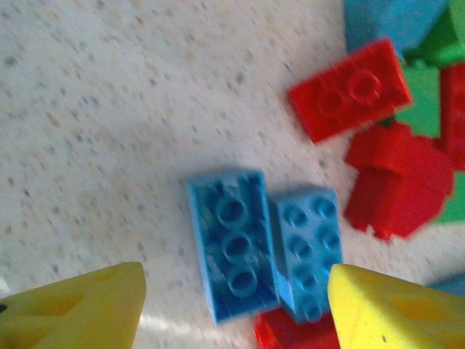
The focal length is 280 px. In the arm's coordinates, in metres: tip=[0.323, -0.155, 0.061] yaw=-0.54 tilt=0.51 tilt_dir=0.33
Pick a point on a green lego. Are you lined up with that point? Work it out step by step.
Green lego: pixel (441, 50)
Going straight down, the gripper lands at: (211, 246)
Offset right in the image ≈ 0.122 m
Offset up in the image ≈ 0.093 m
Image right, in the arm's axes = (cos(yaw), sin(yaw)) = (cos(-0.54), sin(-0.54)) = (0.858, -0.514)
Image up, in the arm's axes = (-sin(yaw), cos(yaw)) = (0.514, 0.858)
Move = offset right × image right + offset up × image up = 0.122 × (0.858, -0.514) + 0.093 × (0.514, 0.858) = (0.152, 0.017) m
Target = tip + move = (0.323, -0.155) + (0.152, 0.017) = (0.475, -0.138) m
Distance to move = √(0.152² + 0.017²) = 0.153 m
Lined up (within 0.02 m)? 0.153 ≥ 0.02, so no
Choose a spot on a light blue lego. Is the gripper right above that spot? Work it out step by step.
Light blue lego: pixel (228, 205)
Going straight down, the gripper lands at: (211, 246)
Offset right in the image ≈ 0.008 m
Offset up in the image ≈ 0.018 m
Image right, in the arm's axes = (cos(yaw), sin(yaw)) = (cos(-0.54), sin(-0.54)) = (0.858, -0.514)
Image up, in the arm's axes = (-sin(yaw), cos(yaw)) = (0.514, 0.858)
Move = offset right × image right + offset up × image up = 0.008 × (0.858, -0.514) + 0.018 × (0.514, 0.858) = (0.016, 0.011) m
Target = tip + move = (0.323, -0.155) + (0.016, 0.011) = (0.339, -0.144) m
Distance to move = √(0.016² + 0.011²) = 0.019 m
Lined up (within 0.02 m)? 0.019 < 0.02, so yes
